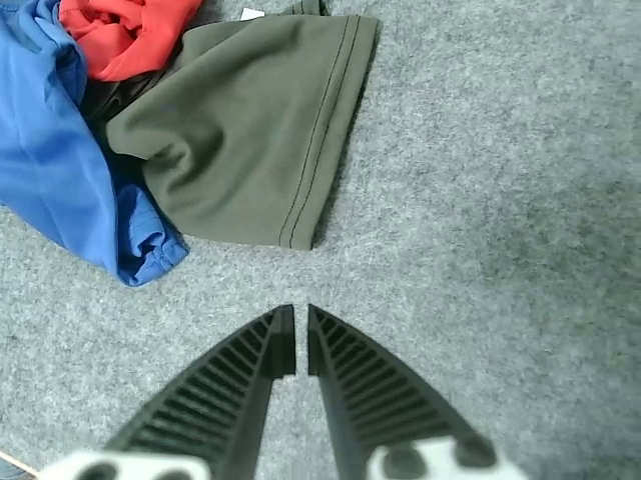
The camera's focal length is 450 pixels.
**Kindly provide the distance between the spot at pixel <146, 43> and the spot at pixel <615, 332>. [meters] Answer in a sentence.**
The direct distance between the spot at pixel <146, 43> and the spot at pixel <615, 332> works out to 0.30 meters.

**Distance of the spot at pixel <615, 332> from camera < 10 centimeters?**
No

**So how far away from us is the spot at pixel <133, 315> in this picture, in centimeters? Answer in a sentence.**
The distance from the camera to the spot at pixel <133, 315> is 30 centimeters.

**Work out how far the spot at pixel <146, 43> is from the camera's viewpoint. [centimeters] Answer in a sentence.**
The spot at pixel <146, 43> has a depth from the camera of 27 centimeters.

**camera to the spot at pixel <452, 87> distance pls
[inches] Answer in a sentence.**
From the lens, the spot at pixel <452, 87> is about 10 inches away.

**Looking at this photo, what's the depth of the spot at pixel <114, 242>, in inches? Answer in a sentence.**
Looking through the camera, the spot at pixel <114, 242> is about 11 inches away.

